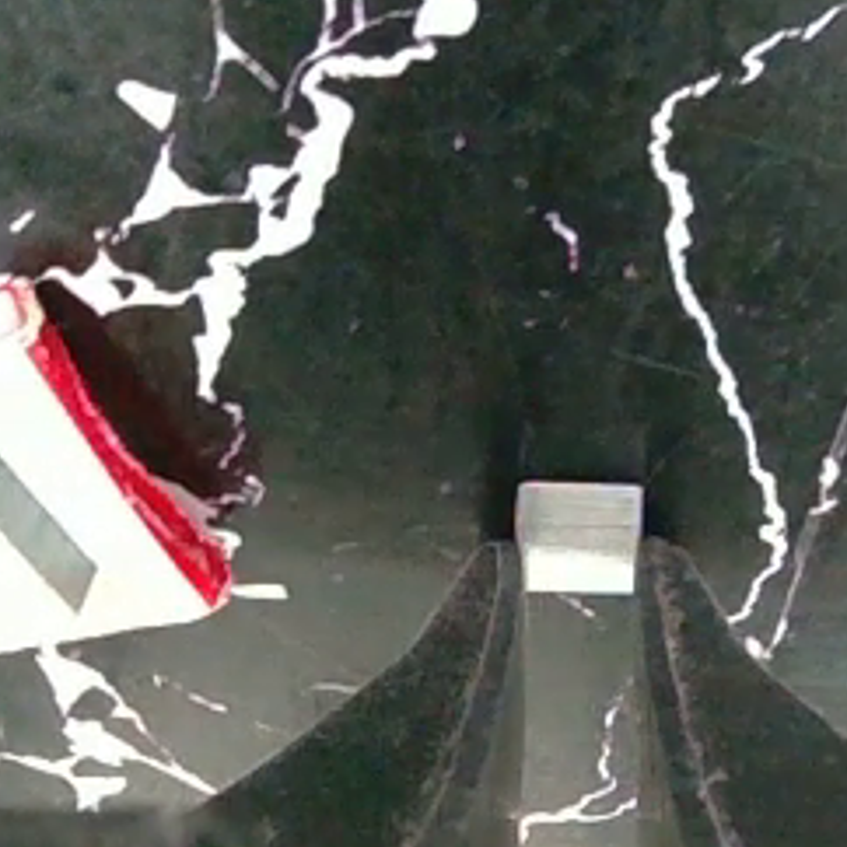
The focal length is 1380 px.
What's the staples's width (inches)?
0.5

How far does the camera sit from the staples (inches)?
5.8

